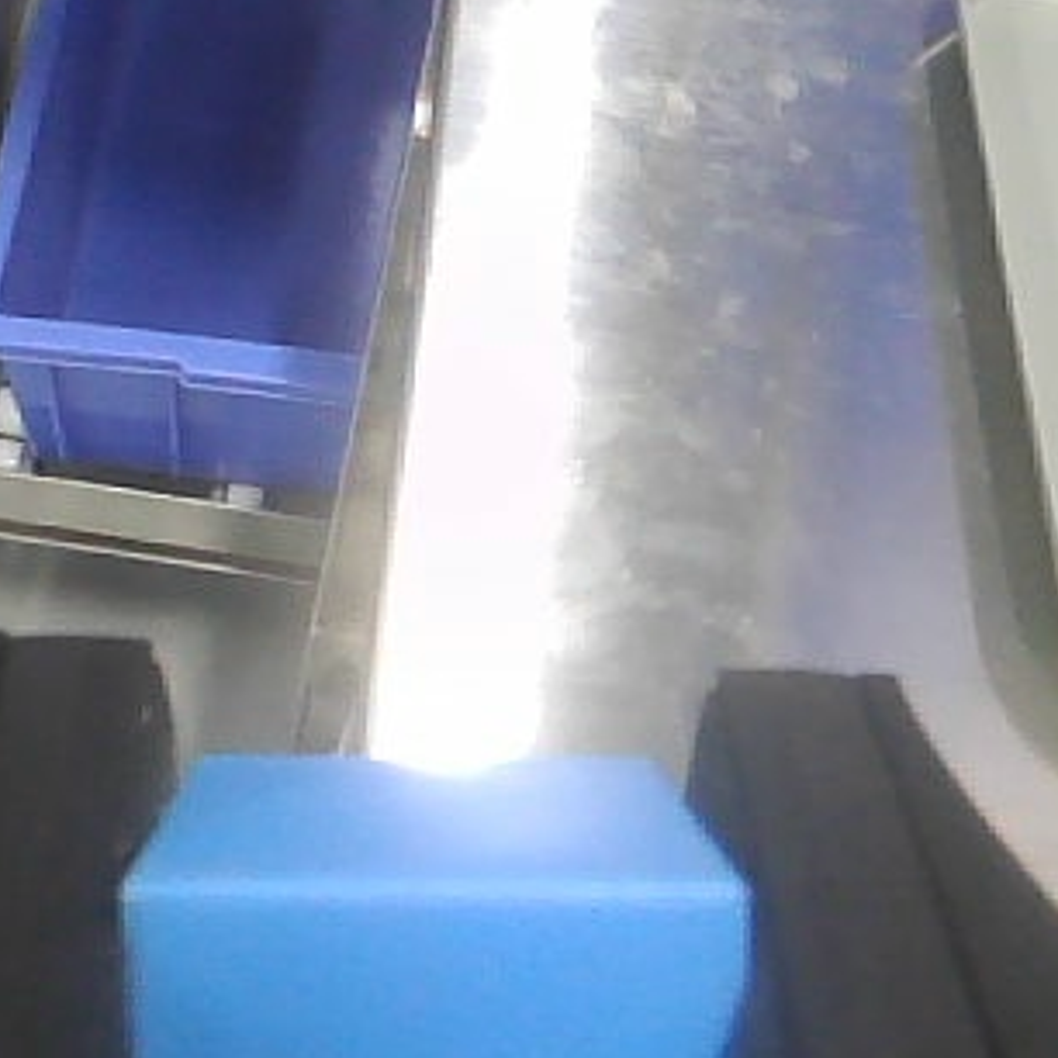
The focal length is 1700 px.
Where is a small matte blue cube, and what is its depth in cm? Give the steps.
Pixel: (430, 1000)
Edge pixels: (133, 1035), (731, 1035)
Apparent size = 731 - 133 = 598 px
Real size ≈ 3.0 cm
Distance = focal length * real size / apparent size = 1700 * 3.0 / 598 = 8.5 cm
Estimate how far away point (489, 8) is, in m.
0.41
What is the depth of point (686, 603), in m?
0.32
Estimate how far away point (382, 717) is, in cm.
29.5
